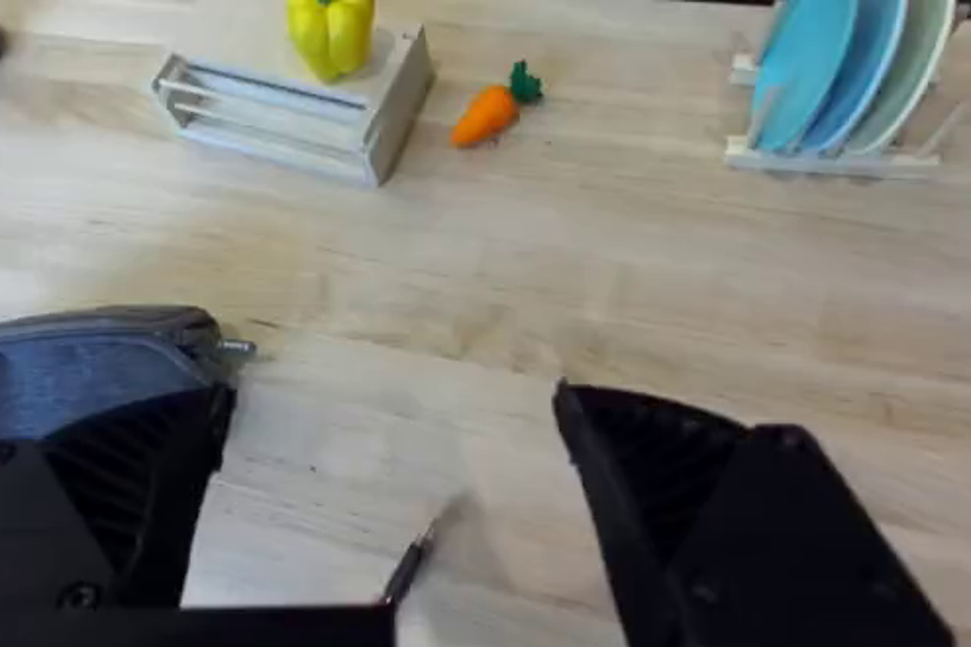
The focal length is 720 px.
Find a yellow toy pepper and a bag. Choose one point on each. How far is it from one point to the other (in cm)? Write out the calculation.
Yellow toy pepper: at (332, 28), depth ~ 46.5 cm
Bag: at (10, 379), depth ~ 46.5 cm
Gap across the image ~ 30.9 cm
Depth gap = 46.5 - 46.5 = 0.0 cm
Distance = sqrt(gap across the image**2 + depth gap**2) = sqrt(30.9**2 + 0.0**2) = 30.9 cm
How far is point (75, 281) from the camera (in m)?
0.568
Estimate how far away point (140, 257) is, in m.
0.564
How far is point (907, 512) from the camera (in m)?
0.417
